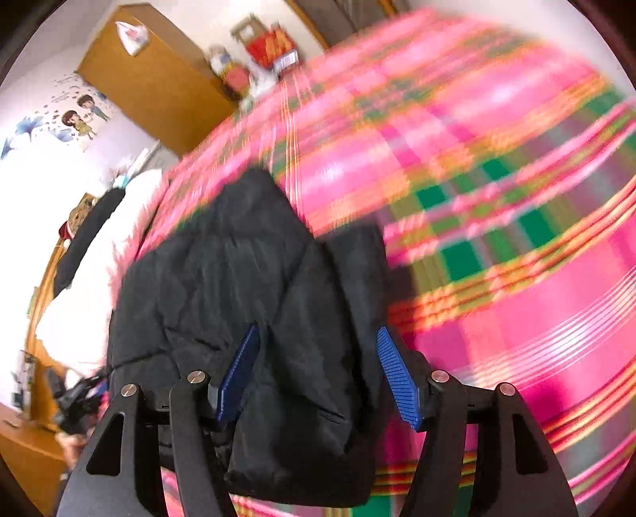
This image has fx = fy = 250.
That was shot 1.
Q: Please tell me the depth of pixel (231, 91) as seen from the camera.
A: ~175.8cm
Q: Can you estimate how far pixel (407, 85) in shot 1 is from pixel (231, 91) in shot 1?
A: ~217.8cm
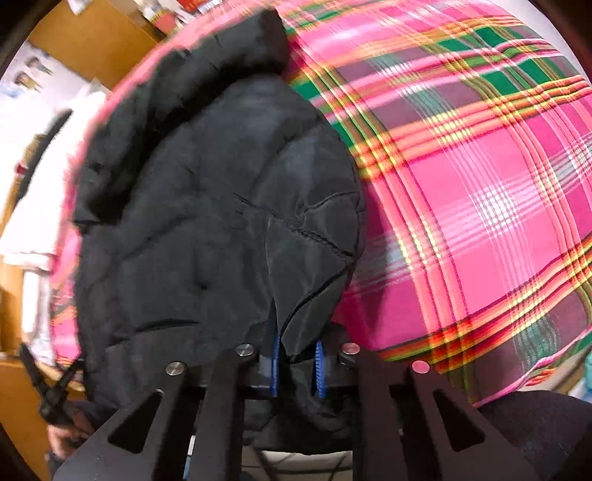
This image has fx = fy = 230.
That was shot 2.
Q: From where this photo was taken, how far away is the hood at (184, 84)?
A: ~17.9cm
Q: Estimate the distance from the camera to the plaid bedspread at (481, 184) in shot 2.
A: ~12.1cm
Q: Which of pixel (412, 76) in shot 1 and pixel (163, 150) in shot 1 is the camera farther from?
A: pixel (163, 150) in shot 1
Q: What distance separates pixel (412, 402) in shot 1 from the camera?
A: ~6.6cm
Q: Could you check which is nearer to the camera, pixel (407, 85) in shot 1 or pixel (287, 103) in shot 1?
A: pixel (407, 85) in shot 1
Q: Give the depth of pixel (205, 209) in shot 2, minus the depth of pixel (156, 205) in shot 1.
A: -71.3cm
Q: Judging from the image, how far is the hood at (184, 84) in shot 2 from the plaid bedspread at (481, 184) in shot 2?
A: ~29.3cm
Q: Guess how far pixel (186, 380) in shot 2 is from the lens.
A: ~6.3cm
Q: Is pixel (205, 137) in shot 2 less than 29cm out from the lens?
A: yes
